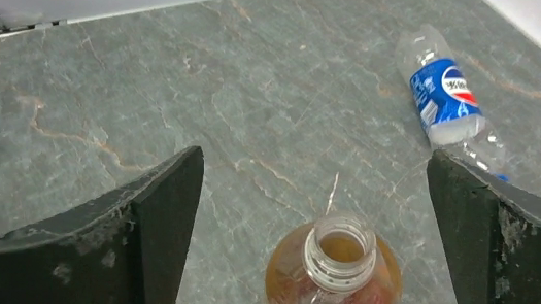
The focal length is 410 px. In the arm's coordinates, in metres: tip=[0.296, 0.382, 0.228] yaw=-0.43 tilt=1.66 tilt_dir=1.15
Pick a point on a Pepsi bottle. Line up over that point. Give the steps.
Pepsi bottle: at (457, 126)
Where the gripper would land: (304, 235)
Offset right in the picture ~ 0.157 m
Offset up in the picture ~ 0.179 m
Picture right, in the arm's axes = (cos(yaw), sin(yaw)) = (cos(-0.43), sin(-0.43)) = (0.909, -0.417)
Picture up, in the arm's axes = (-sin(yaw), cos(yaw)) = (0.417, 0.909)
Move = offset right * picture right + offset up * picture up = 0.157 * (0.909, -0.417) + 0.179 * (0.417, 0.909) = (0.217, 0.097) m
New position = tip + move = (0.296, 0.382) + (0.217, 0.097) = (0.513, 0.479) m
Distance to move = sqrt(0.217**2 + 0.097**2) = 0.238 m
Lined up before moving (within 0.02 m)? 0.238 >= 0.02, so no
